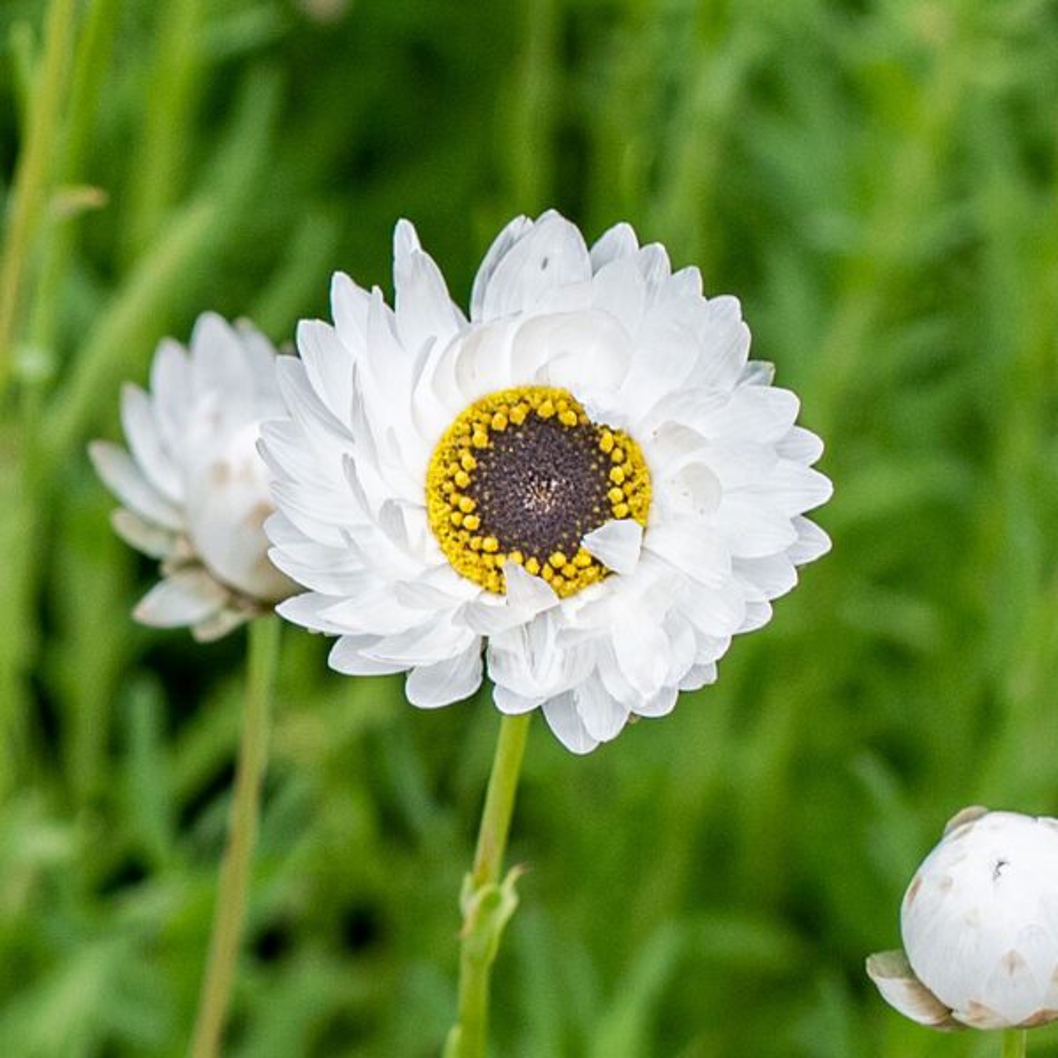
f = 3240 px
Input: width of the flower center (cm)?
Output: about 1.7 cm
Input: depth from camera for the flower center
Answer in cm.
Output: about 24.0 cm
Input: How far into the scene is the white flower bud near column 200, row 478, counting from the camera (cm)?
Output: about 26.1 cm
Input: What is the longest measurement of the white flower bud near column 200, row 478 (cm)?
Output: about 2.7 cm
